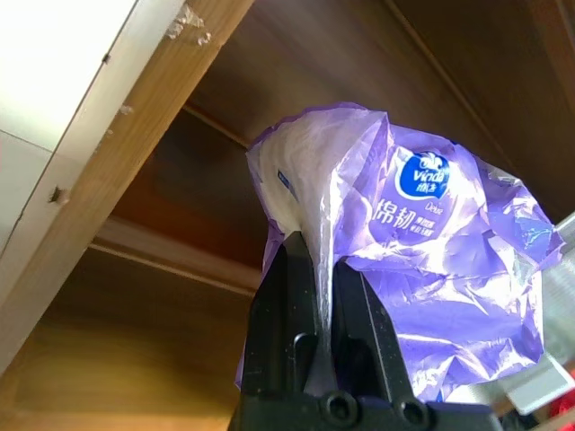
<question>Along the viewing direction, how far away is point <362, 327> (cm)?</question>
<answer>Roughly 7.6 cm.</answer>
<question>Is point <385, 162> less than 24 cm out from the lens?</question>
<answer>yes</answer>
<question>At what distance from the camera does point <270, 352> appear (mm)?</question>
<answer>68 mm, roughly.</answer>
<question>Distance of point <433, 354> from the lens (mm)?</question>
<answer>Somewhere near 122 mm.</answer>
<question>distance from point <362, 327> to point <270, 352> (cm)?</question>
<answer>2.1 cm or so.</answer>
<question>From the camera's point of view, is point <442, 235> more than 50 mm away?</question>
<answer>yes</answer>
